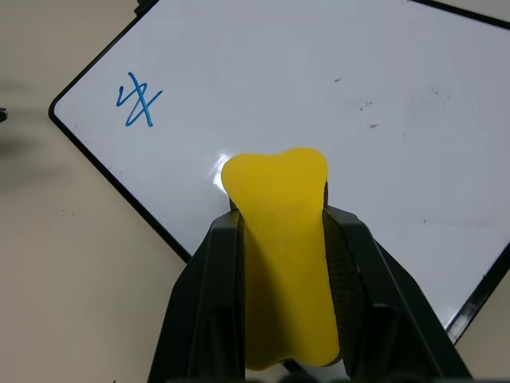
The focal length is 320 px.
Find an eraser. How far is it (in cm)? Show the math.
Position in the image: (283, 255)
Opposite edges: (273, 154), (286, 358)
Size in pixels = √((286 - 273)² + (358 - 154)²) = 204 px
True size ≈ 6.3 cm
Distance = focal length × true size / size in pixels = 320 × 6.3 / 204 = 9.9 cm
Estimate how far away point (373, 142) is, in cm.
16.2
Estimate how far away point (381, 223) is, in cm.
14.6
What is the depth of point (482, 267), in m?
0.128
